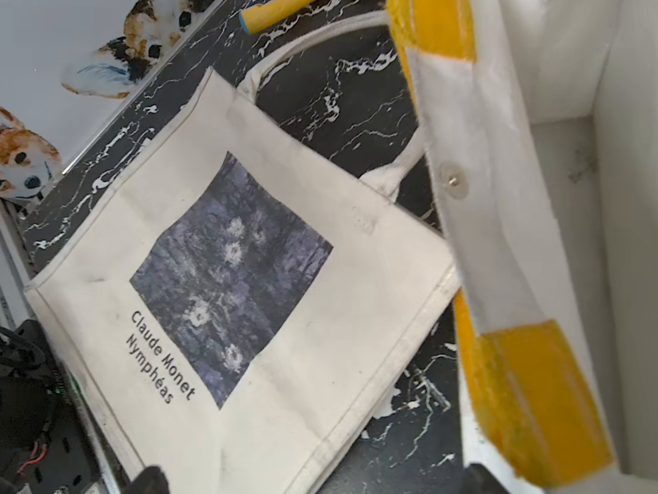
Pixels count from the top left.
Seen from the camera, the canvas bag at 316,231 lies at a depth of 35 cm.
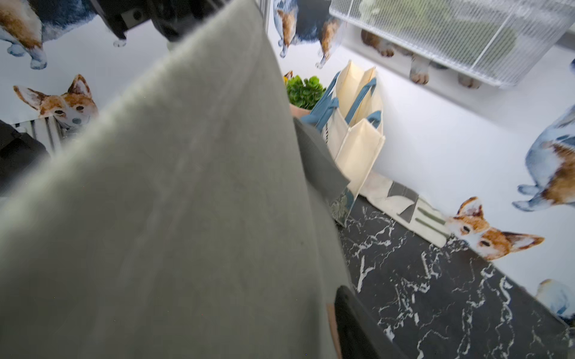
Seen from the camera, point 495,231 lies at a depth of 50 cm.
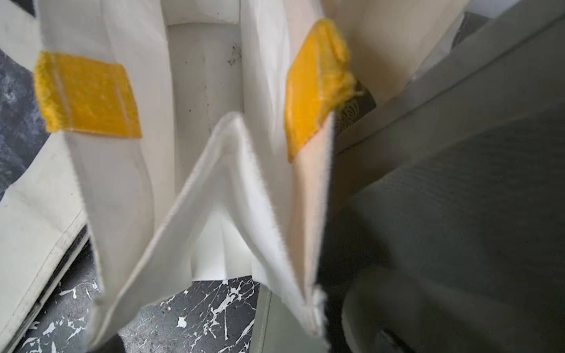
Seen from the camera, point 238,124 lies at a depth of 9 cm.
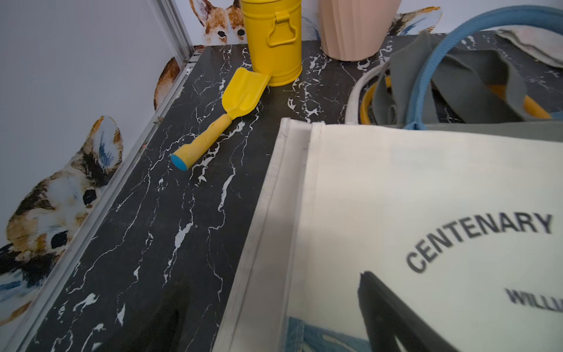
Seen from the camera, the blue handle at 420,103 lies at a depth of 18 cm.
